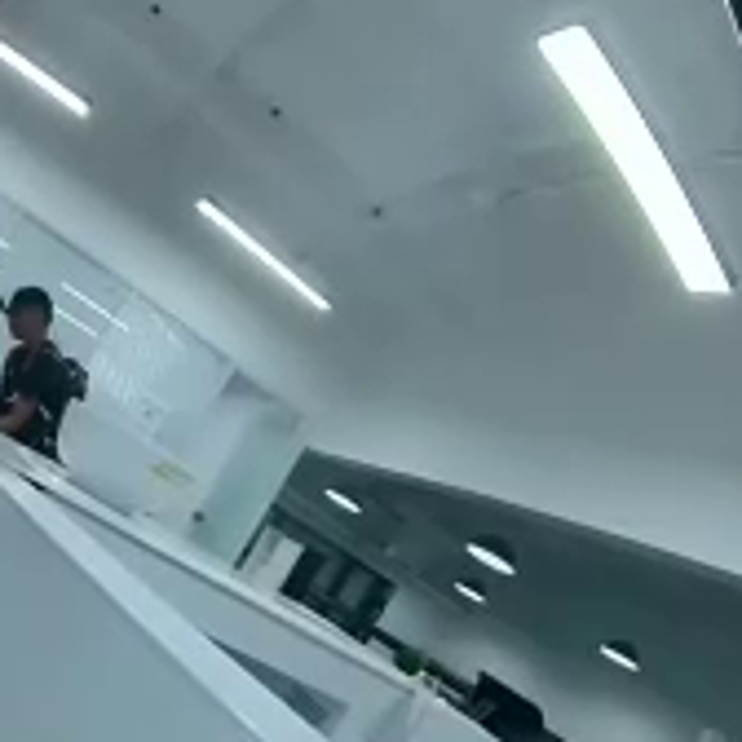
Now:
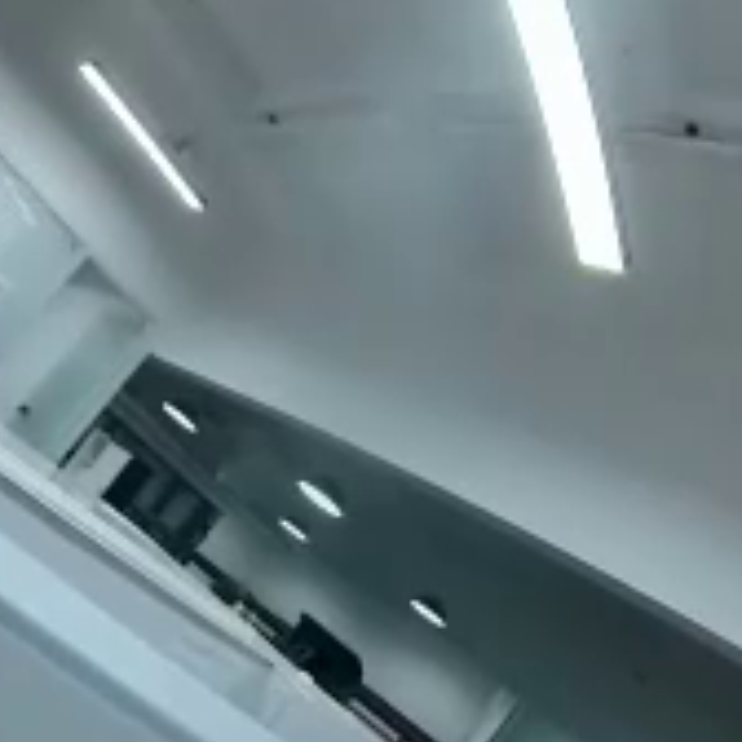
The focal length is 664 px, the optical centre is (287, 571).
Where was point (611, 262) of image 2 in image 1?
[716, 283]
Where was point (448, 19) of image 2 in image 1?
[511, 91]
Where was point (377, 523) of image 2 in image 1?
[551, 575]
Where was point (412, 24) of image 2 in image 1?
[484, 100]
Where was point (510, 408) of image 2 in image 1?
[658, 442]
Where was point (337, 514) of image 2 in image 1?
[510, 572]
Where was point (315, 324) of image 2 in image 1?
[456, 395]
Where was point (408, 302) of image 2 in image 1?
[540, 357]
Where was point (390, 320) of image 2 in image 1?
[527, 378]
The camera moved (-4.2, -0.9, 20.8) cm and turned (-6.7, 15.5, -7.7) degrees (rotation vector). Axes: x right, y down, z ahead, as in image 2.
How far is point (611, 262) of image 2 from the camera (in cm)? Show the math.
Match in image 1: (716, 283)
Lens distortion: too large to triangulate
Depth ≈ 224.1 cm
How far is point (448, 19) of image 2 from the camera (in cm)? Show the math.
Match in image 1: (511, 91)
Lens distortion: too large to triangulate
Depth ≈ 271.0 cm
